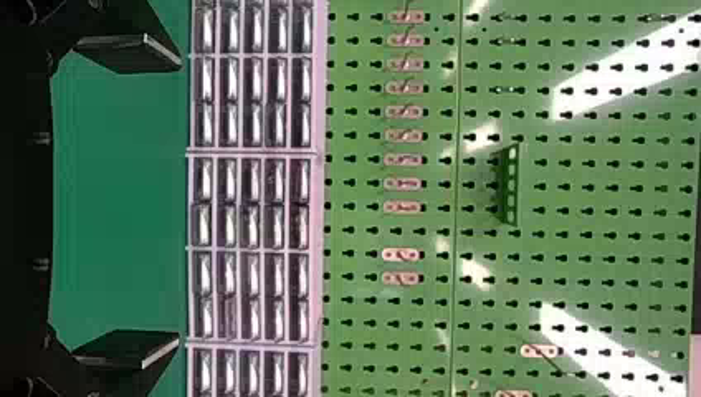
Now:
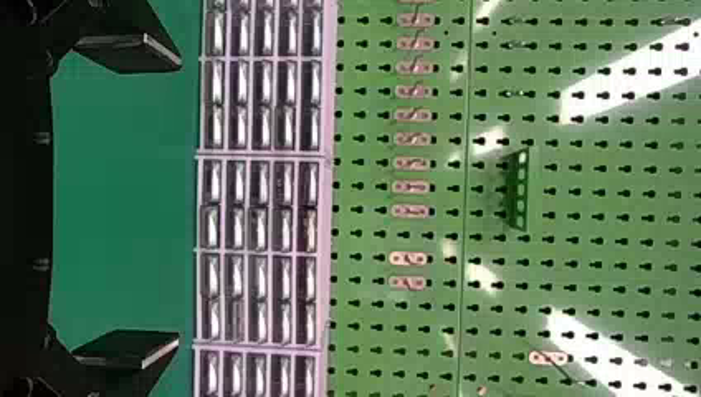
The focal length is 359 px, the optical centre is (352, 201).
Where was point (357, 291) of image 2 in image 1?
[351, 288]
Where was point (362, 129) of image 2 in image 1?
[354, 126]
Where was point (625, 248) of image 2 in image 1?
[614, 242]
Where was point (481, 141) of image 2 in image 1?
[472, 137]
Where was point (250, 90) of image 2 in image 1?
[240, 87]
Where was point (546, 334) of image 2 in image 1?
[537, 328]
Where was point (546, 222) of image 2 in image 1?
[536, 217]
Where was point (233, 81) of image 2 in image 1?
[224, 78]
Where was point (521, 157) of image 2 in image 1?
[511, 153]
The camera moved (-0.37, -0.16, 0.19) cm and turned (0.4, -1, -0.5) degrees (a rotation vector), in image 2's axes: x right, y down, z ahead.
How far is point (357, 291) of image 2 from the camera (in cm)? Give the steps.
In image 1: (351, 288)
Lens distortion: small
With the camera's turn undone = (351, 288) rotated by (-0.4, 1, 0.5) degrees = (356, 291)
Shift in x = 356 - 357 = -1 px, too small to triangulate
Depth ~ 75.7 cm
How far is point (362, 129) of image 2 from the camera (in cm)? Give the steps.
In image 1: (354, 126)
Lens distortion: small
With the camera's turn undone = (354, 126) rotated by (-0.4, 1, 0.5) degrees = (361, 129)
Shift in x = 361 - 362 = -1 px, too small to triangulate
Depth ~ 75.1 cm
